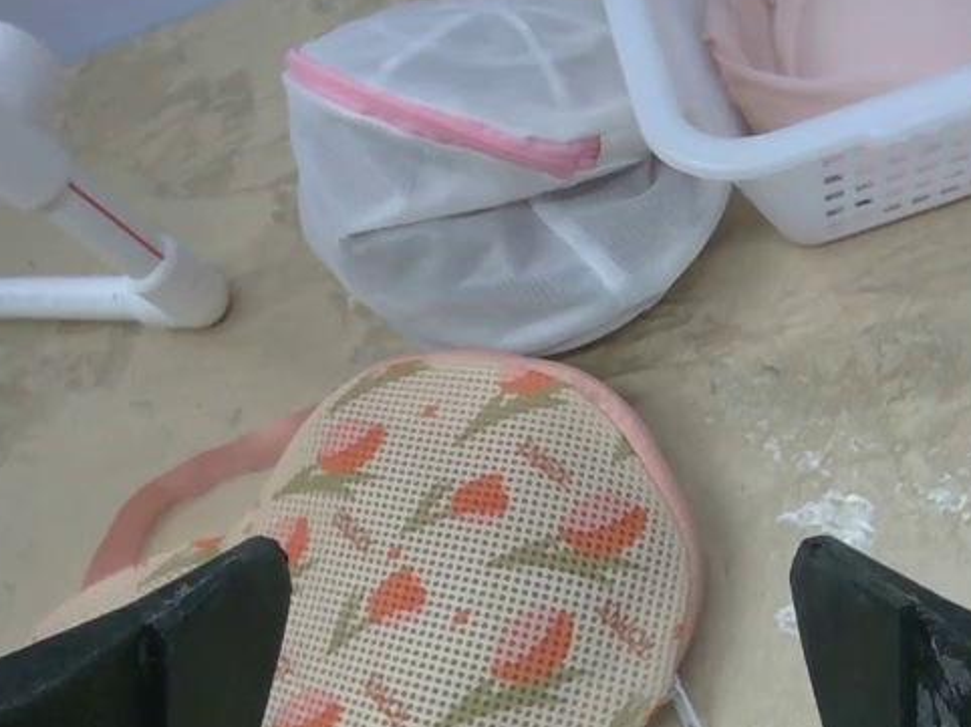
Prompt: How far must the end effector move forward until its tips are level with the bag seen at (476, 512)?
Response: Approx. 0.097 m

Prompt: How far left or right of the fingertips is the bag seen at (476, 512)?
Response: 0.023 m left

